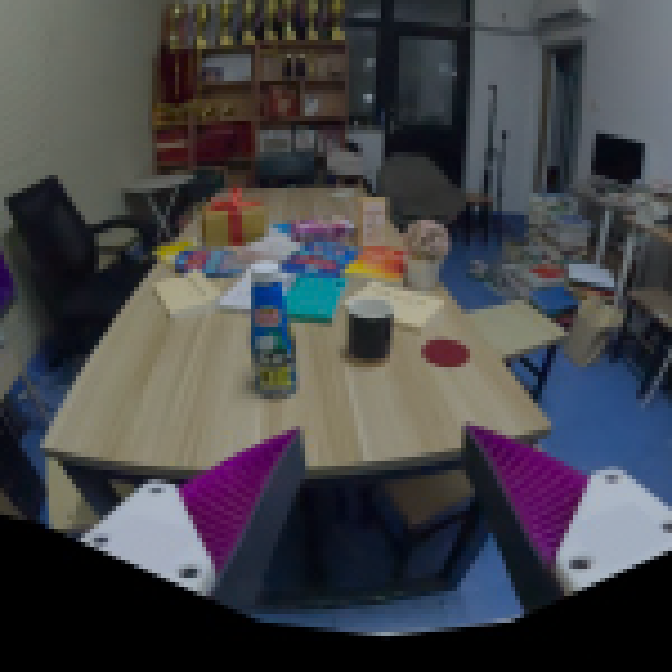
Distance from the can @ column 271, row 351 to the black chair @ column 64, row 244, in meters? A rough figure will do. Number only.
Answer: 1.7
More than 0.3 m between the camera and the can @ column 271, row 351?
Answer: yes
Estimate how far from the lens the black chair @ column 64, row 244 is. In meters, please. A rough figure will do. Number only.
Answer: 1.6
